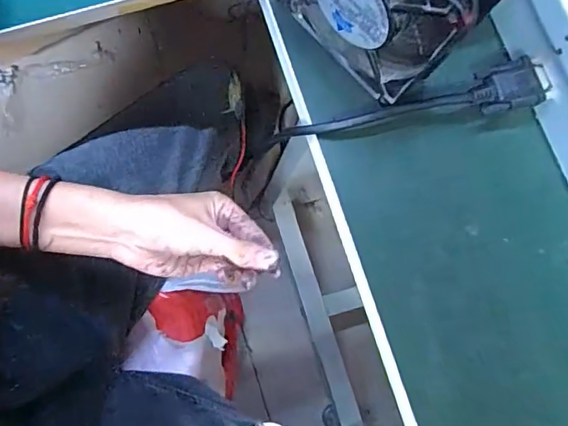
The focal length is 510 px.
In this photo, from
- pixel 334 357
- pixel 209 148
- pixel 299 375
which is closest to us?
pixel 209 148

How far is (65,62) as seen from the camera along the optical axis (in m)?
1.125

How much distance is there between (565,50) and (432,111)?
3.25 inches

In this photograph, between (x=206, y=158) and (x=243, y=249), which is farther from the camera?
(x=206, y=158)

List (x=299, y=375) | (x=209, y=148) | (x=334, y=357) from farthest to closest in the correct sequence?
(x=299, y=375) → (x=334, y=357) → (x=209, y=148)

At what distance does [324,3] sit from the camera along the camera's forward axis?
0.329m

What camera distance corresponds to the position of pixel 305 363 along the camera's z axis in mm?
1072

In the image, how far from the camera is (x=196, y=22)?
114.5cm

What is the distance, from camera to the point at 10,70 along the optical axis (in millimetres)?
1080

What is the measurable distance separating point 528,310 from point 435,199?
91 millimetres

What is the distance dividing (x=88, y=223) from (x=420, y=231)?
22.8cm

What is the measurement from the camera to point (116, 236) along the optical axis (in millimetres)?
347

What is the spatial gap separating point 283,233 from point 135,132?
49.3cm

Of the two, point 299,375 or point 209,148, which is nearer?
point 209,148

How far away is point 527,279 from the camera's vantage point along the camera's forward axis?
1.190 ft

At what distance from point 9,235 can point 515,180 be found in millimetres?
353

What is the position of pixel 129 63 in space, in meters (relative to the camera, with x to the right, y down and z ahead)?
(-0.374, -0.359, 1.162)

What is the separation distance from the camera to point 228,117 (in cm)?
58.2

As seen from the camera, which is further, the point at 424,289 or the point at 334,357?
the point at 334,357

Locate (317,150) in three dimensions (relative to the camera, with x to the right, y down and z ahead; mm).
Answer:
(21, -44, 361)

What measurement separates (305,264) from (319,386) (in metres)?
0.273

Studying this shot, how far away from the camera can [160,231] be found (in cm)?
34.8

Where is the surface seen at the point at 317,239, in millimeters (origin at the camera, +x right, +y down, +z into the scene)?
(61, 51, 1050)
